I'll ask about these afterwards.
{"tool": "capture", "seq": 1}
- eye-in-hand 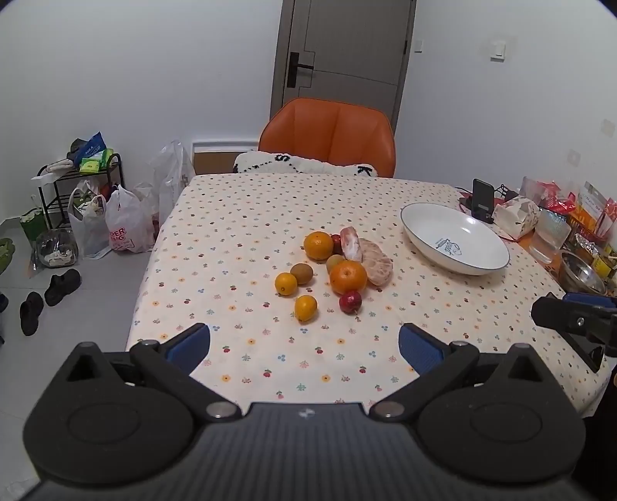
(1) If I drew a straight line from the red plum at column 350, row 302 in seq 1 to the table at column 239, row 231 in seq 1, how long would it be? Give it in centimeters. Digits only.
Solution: 21.6
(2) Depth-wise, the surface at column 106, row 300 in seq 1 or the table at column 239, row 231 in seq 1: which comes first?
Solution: table at column 239, row 231 in seq 1
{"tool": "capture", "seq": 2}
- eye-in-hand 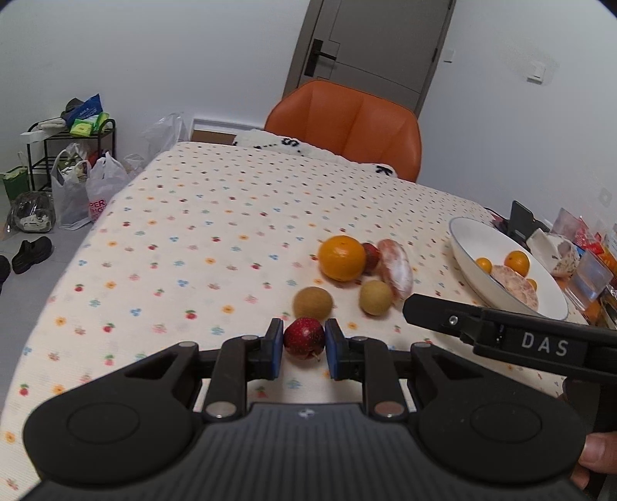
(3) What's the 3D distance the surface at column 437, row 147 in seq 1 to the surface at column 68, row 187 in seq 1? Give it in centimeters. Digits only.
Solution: 241.3
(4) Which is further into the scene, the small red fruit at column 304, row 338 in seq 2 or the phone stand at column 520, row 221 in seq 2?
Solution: phone stand
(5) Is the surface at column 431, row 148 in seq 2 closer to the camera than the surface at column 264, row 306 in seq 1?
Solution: Nope.
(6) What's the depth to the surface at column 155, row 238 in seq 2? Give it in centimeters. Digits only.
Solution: 22.7
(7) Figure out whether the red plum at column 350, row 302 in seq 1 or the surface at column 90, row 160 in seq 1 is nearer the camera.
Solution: red plum at column 350, row 302 in seq 1
